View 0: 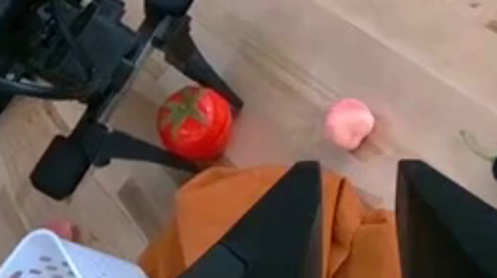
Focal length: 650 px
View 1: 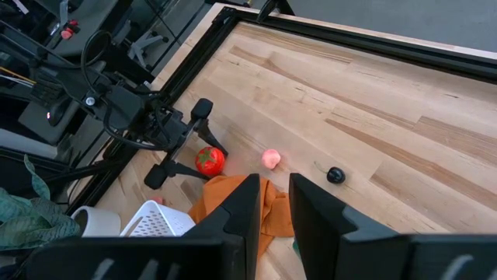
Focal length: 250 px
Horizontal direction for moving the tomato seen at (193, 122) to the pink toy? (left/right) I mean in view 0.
Right
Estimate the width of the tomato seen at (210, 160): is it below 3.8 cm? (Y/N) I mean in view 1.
N
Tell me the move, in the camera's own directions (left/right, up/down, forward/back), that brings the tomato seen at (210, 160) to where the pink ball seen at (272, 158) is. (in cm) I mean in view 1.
Right by 11.1 cm, then up by 0.6 cm, then back by 4.7 cm
